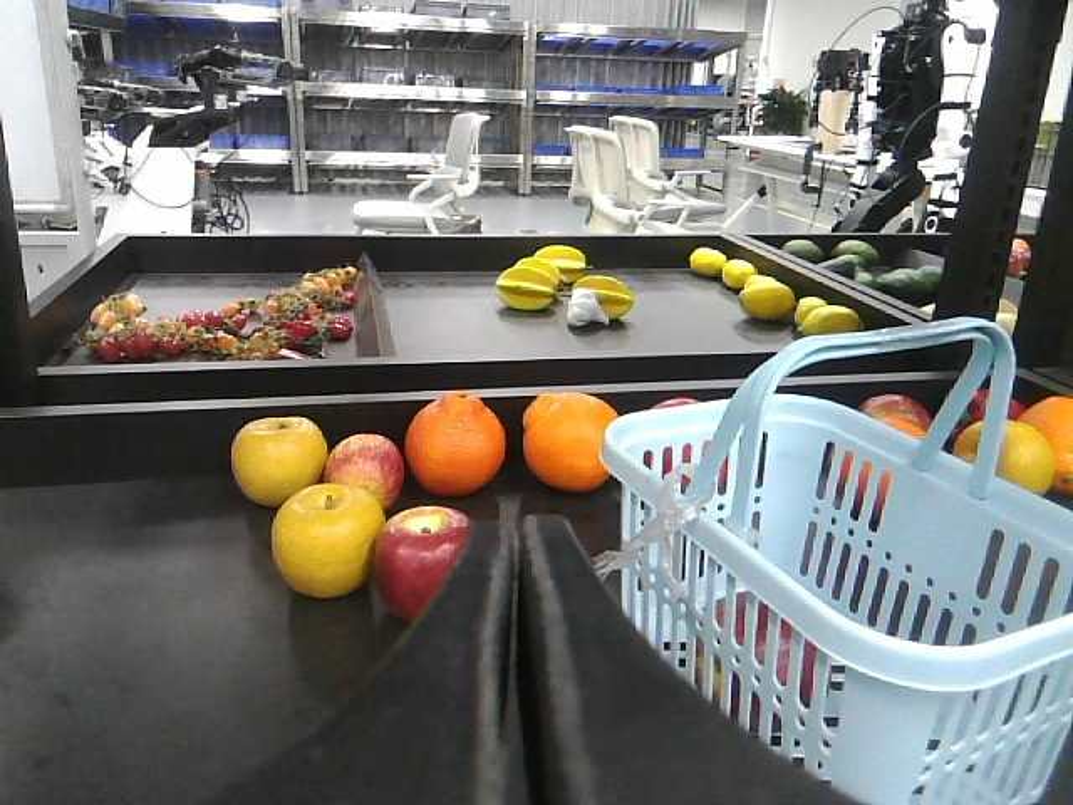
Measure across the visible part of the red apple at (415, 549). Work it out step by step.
Real size ~ 7.6 cm
Edge pixels: (384, 600), (443, 507)
Size in the image = sqrt((443 - 384)**2 + (600 - 507)**2) = 110 px
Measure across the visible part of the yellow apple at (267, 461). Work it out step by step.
Real size ~ 7.8 cm
Edge pixels: (232, 461), (326, 461)
Size in the image = 326 - 232 = 94 px
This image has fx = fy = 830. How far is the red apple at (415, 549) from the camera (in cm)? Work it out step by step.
Distance = focal length * real size / size in the image = 830 * 7.6 / 110 = 57.3 cm
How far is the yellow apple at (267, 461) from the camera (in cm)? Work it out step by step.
Distance = focal length * real size / size in the image = 830 * 7.8 / 94 = 68.9 cm
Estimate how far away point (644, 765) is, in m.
0.06
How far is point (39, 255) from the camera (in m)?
1.33
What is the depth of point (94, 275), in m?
1.25
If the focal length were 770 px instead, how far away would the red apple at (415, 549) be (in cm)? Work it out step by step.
Distance = focal length * real size / size in the image = 770 * 7.6 / 110 = 53.2 cm
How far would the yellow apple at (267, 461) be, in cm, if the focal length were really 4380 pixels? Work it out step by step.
Distance = focal length * real size / size in the image = 4380 * 7.8 / 94 = 363.4 cm
